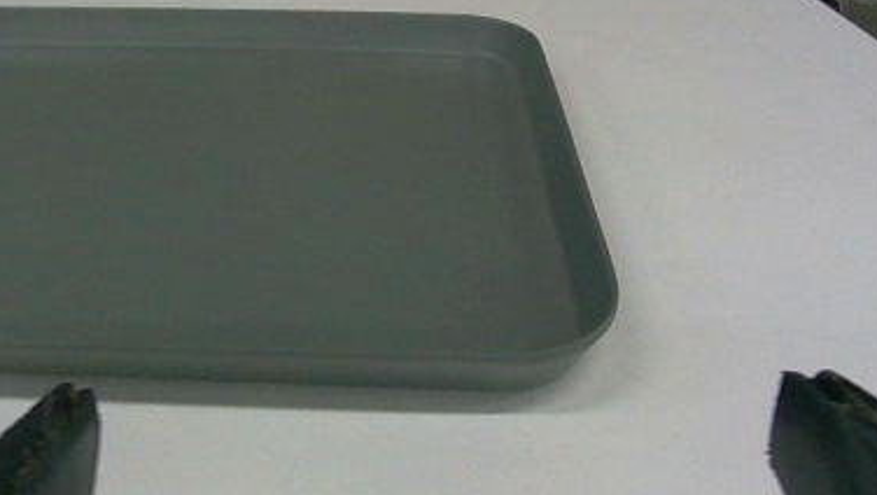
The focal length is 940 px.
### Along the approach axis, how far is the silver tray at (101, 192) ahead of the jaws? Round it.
9 in

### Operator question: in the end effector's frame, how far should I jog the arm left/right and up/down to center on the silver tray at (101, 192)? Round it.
4 in to the left, then 4 in down

